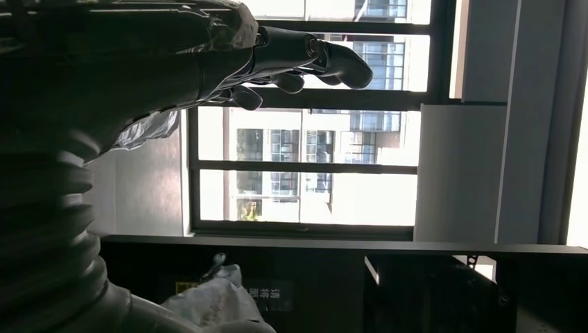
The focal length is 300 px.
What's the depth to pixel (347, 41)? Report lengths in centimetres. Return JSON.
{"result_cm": 240.8}
